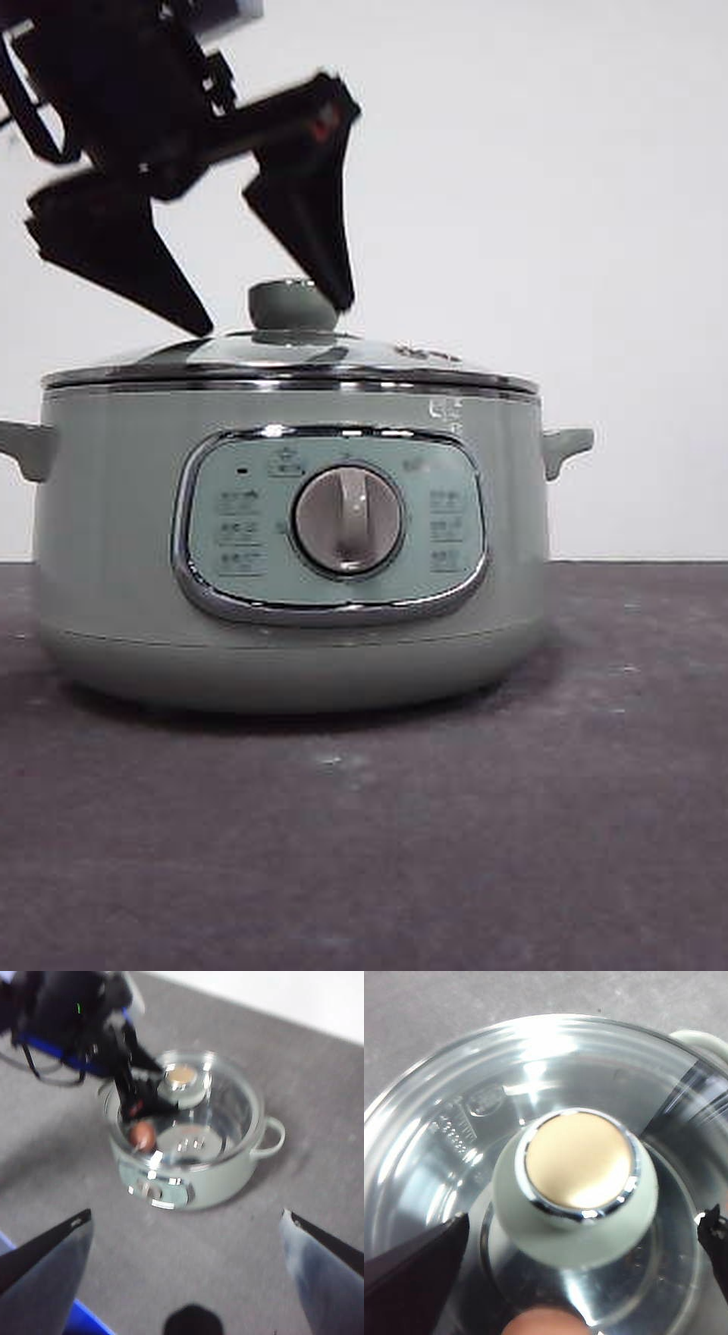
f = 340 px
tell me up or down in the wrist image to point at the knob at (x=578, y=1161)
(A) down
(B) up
(B) up
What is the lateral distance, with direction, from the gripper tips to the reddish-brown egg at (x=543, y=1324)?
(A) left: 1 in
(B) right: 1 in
(A) left: 1 in
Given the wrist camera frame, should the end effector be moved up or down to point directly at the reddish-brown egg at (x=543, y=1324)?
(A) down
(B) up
(A) down
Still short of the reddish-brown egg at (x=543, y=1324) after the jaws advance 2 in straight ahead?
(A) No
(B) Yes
(A) No
